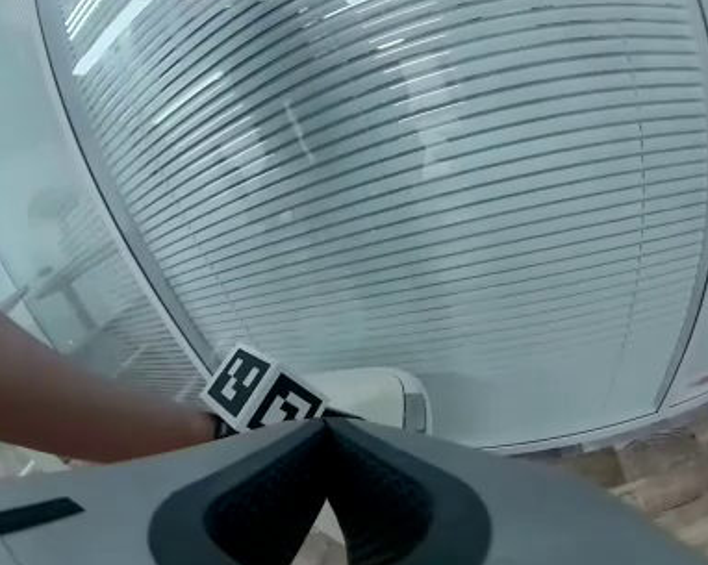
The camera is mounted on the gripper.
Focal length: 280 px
Report the depth value at the point at (141,226). Measure in inches. Return JSON.
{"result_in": 17.0}
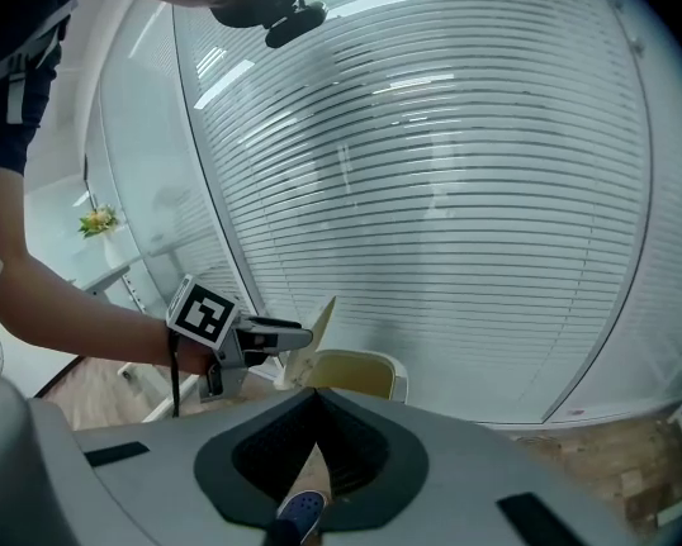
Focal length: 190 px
Report the depth value at the point at (398,323). Measure in inches. Return JSON.
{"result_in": 16.9}
